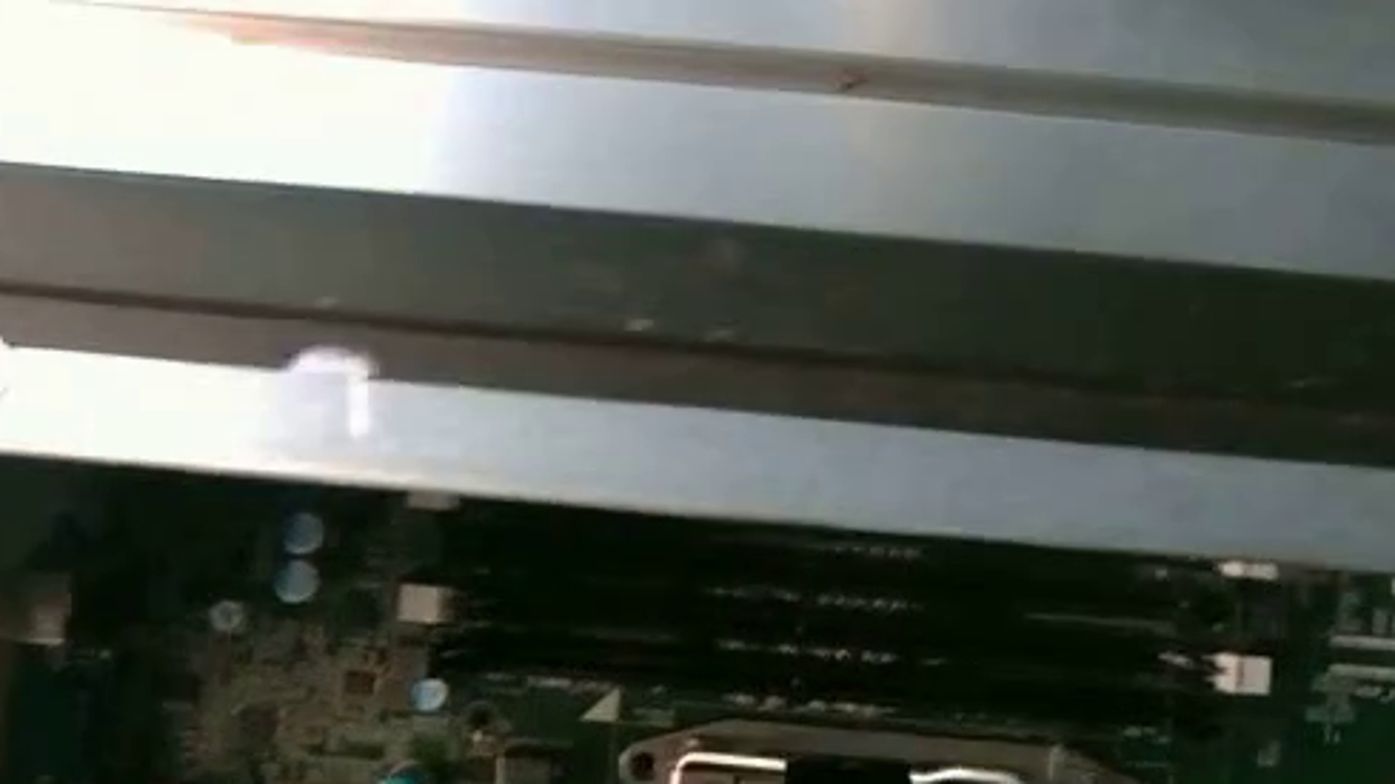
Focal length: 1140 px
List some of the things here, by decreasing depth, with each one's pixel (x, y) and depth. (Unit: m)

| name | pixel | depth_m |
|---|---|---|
| black RAM slot | [626, 608] | 0.216 |
| black RAM slot | [680, 659] | 0.216 |
| black RAM slot | [483, 545] | 0.211 |
| blue silver capacitor | [303, 534] | 0.210 |
| blue silver capacitor | [295, 583] | 0.209 |
| blue silver capacitor | [432, 694] | 0.207 |

